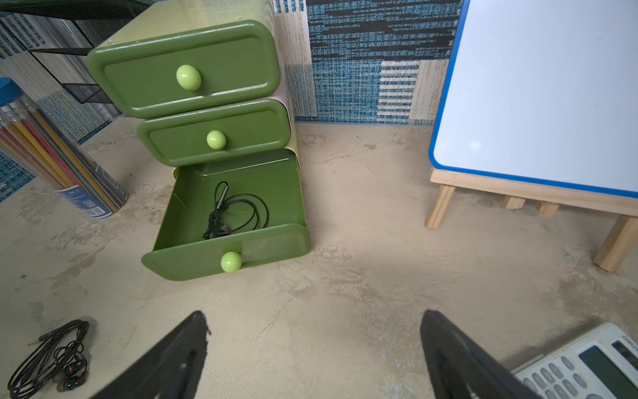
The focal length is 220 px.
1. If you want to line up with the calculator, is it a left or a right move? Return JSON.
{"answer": "right"}
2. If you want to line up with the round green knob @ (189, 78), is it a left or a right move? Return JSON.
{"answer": "left"}
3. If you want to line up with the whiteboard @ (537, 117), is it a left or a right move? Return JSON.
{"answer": "right"}
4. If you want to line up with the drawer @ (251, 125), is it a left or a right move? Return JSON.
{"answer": "left"}
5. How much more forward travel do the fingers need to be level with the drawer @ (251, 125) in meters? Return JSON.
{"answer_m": 0.257}
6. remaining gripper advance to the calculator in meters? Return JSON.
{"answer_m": 0.051}
